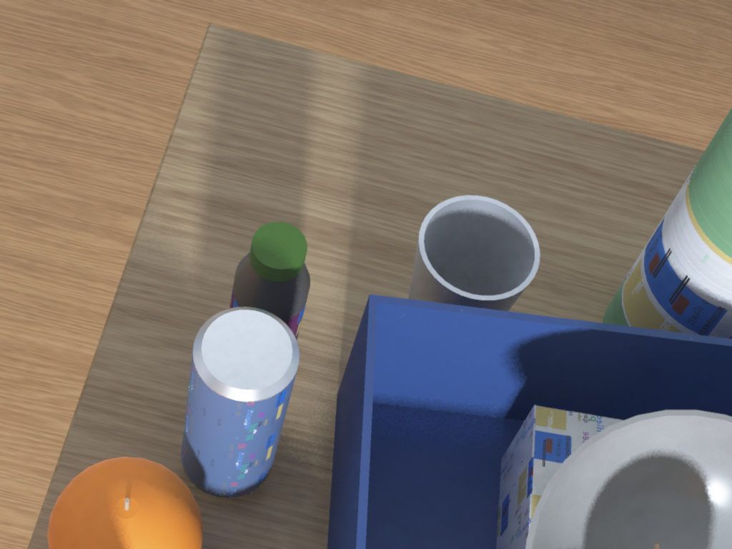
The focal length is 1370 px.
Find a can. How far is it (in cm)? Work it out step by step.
Location: (237, 400)
Endpoints: (188, 390), (285, 414)
Size in pixels = √((285 - 188)² + (414 - 390)²) = 100 px
Real size ≈ 5.2 cm
Depth = focal length × real size / size in pixels = 1370 × 5.2 / 100 = 71.2 cm
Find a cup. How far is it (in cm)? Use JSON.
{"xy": [474, 254], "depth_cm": 82.5}
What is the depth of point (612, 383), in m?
0.785
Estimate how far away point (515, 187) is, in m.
0.925
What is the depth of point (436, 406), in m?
0.820
